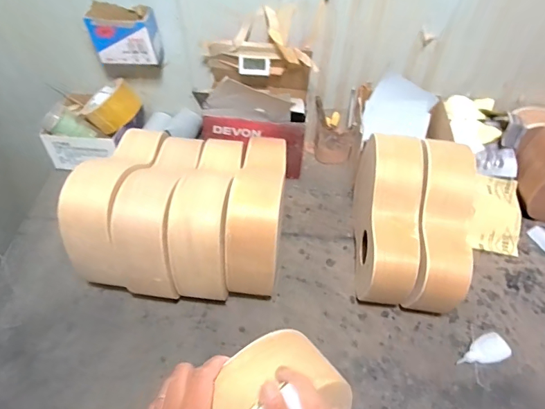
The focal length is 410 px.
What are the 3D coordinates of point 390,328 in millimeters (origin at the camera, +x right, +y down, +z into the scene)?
(194, 204, 664)

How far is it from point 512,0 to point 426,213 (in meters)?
0.375

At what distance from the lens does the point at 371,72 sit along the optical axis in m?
0.783

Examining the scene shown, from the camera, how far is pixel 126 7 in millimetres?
719

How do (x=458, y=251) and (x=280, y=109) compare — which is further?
(x=280, y=109)

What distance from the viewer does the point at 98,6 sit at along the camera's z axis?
71.9cm

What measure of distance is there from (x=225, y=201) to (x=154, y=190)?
9.8 centimetres

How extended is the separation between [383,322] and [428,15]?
0.521m

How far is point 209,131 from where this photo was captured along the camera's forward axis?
2.542 ft

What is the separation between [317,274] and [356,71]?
396 millimetres

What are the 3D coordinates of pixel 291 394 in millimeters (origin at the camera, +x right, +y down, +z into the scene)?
(15, 145, 313)

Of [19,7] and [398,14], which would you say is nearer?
[398,14]

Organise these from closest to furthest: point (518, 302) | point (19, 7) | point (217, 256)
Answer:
point (217, 256) < point (518, 302) < point (19, 7)

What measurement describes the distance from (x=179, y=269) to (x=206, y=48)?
412mm

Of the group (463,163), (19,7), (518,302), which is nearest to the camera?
(463,163)

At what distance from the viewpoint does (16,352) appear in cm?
62.5

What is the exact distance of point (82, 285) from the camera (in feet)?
2.284

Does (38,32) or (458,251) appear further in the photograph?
(38,32)

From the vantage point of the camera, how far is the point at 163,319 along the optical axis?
66.3cm

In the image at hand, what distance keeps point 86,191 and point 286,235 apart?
1.157 ft

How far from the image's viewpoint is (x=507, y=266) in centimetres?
73.0

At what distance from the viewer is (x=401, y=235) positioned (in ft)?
1.941

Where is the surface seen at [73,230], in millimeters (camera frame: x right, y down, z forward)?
(-271, 35, 562)
